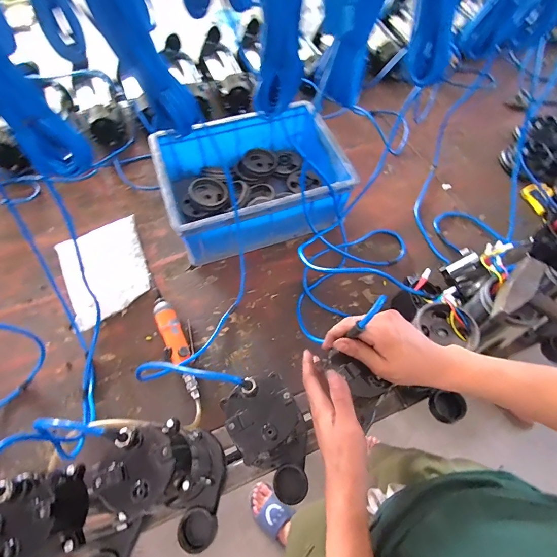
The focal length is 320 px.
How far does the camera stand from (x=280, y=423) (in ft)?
1.264

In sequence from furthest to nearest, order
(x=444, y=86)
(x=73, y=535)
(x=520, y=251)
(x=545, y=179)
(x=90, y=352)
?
(x=444, y=86) > (x=545, y=179) > (x=520, y=251) > (x=90, y=352) > (x=73, y=535)

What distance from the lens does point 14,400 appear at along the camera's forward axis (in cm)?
61.9

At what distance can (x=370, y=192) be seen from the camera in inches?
34.19

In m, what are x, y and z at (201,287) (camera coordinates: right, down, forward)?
(-0.174, 0.020, 0.733)

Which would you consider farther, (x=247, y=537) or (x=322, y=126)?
(x=247, y=537)

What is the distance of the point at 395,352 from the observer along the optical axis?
0.370 metres

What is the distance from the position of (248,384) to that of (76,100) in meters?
1.047

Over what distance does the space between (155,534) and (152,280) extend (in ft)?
3.141

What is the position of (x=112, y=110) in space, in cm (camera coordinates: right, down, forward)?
(-46.3, -46.8, 90.7)

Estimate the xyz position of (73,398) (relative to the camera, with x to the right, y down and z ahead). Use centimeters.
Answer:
(-40.2, 23.6, 63.6)

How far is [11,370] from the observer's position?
25.89 inches

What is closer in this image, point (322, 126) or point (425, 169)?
point (322, 126)

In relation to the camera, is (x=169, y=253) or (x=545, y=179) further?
(x=545, y=179)

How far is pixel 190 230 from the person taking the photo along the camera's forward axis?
0.644 m

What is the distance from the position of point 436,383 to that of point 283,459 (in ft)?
1.001

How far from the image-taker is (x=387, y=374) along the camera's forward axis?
0.383 metres

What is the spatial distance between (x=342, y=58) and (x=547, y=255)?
1.555 ft

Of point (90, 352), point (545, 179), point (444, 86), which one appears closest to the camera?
point (90, 352)

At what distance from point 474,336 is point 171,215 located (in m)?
0.570

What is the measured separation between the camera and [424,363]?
1.227 ft

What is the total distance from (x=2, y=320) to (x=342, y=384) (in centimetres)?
71.4

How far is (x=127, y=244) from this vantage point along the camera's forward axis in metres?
0.769
